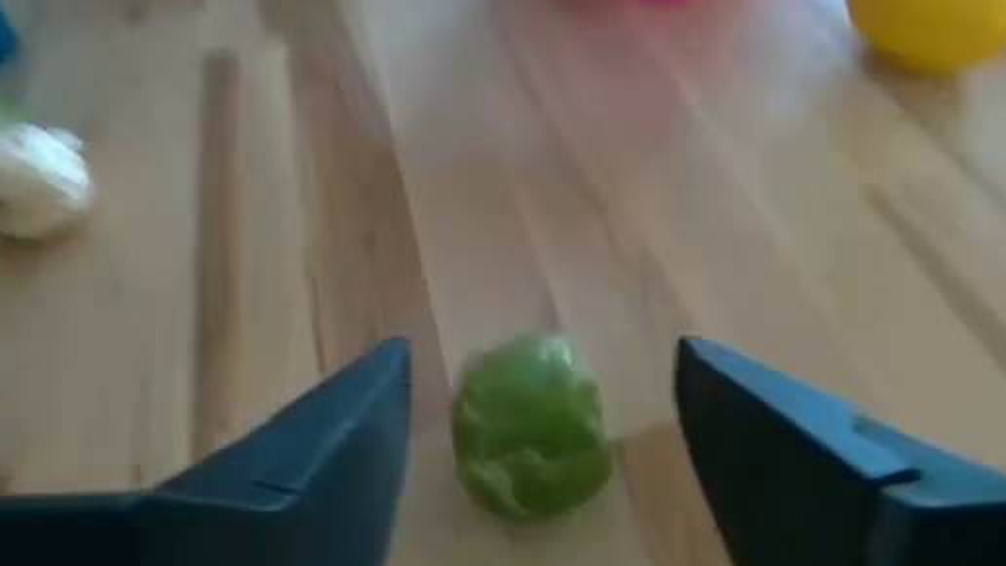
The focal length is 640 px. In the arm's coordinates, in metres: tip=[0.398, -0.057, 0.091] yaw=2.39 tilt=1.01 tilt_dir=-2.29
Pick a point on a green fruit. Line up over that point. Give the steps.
Green fruit: pixel (527, 428)
Where the gripper would land: (551, 483)
Error right in the image ≈ -0.005 m
Error up in the image ≈ 0.011 m
Image right, in the arm's axes = (cos(yaw), sin(yaw)) = (cos(2.39), sin(2.39)) = (-0.731, 0.683)
Image up, in the arm's axes = (-sin(yaw), cos(yaw)) = (-0.683, -0.731)
Move = error right × image right + error up × image up = -0.005 × (-0.731, 0.683) + 0.011 × (-0.683, -0.731) = (-0.004, -0.011) m
Goal = tip + move = (0.398, -0.057) + (-0.004, -0.011) = (0.394, -0.068) m
Distance to move = √((-0.004)² + (-0.011)²) = 0.012 m
Lined up already (within 0.02 m)? 0.012 < 0.02, so yes
